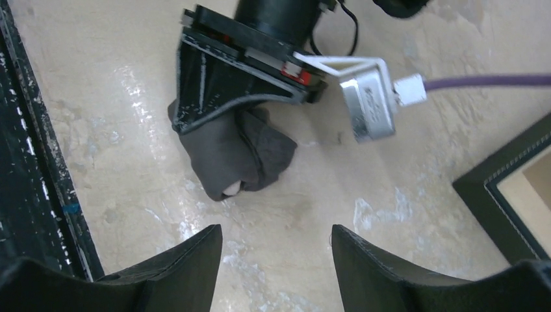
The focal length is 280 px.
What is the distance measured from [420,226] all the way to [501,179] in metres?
0.079

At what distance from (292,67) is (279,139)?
93 millimetres

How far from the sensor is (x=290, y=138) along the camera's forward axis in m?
0.265

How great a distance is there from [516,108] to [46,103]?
0.468 meters

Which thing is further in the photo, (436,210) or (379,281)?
(436,210)

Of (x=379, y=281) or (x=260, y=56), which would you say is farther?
(x=260, y=56)

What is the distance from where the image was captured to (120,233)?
26.6 centimetres

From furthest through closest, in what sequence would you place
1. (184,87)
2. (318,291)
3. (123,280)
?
(318,291)
(184,87)
(123,280)

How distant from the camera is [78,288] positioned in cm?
4.2

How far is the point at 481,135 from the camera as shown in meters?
0.276

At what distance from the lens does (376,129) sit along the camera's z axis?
0.165 meters

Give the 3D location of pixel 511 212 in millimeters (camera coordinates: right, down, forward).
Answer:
(185, 43, 222)

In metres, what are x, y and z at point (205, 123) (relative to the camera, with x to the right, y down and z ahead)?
(-0.060, -0.029, 0.226)

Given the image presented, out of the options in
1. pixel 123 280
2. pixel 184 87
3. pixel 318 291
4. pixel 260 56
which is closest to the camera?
pixel 123 280

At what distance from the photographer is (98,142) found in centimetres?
27.3

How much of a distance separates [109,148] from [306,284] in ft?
0.752

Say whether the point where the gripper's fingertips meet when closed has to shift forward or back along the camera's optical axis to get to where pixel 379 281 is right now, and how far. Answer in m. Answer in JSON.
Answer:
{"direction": "back", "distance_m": 0.071}

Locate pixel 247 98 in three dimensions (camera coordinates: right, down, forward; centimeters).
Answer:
(-2.3, -4.2, 19.6)

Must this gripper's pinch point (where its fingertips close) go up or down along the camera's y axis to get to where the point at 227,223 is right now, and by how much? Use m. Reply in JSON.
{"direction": "down", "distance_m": 0.025}

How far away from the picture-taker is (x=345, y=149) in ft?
0.897

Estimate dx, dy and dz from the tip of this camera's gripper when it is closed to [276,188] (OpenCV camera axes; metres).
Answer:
(-0.002, -0.009, 0.124)

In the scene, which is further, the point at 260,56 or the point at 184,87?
the point at 184,87

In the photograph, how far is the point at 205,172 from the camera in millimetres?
222

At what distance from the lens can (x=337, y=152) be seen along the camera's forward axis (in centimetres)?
27.3

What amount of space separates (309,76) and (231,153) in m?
0.086

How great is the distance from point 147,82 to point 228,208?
0.148 meters

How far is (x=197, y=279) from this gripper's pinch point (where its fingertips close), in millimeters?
58
